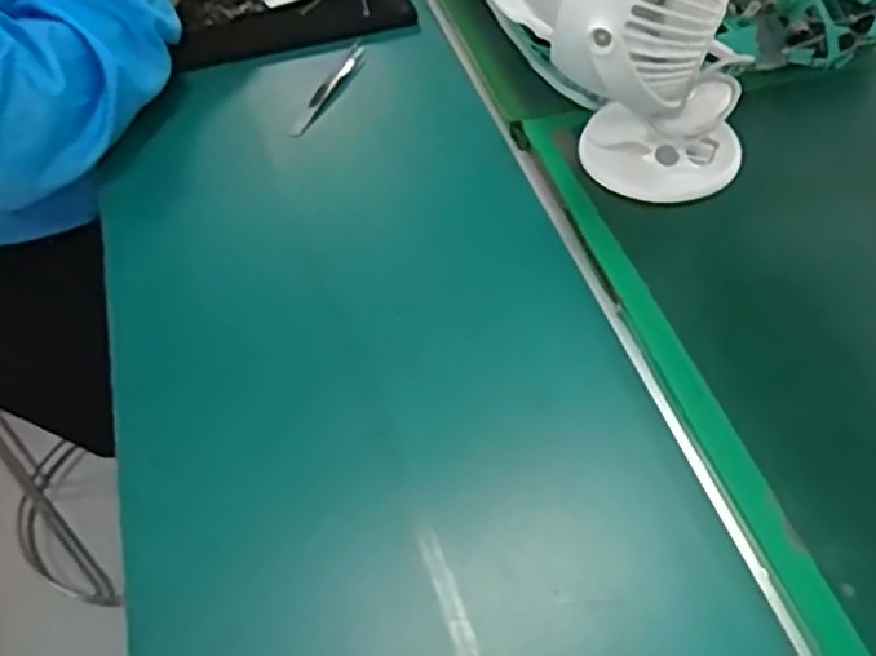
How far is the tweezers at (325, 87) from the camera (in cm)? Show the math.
Edge pixels: (363, 46), (291, 134)
Actual size across the view ≈ 9.3 cm
Apparent size = √((363 − 291)² + (134 − 46)²) = 114 px
Focal length ≈ 860 px
Depth = focal length × actual size / apparent size = 860 × 9.3 / 114 = 70.2 cm
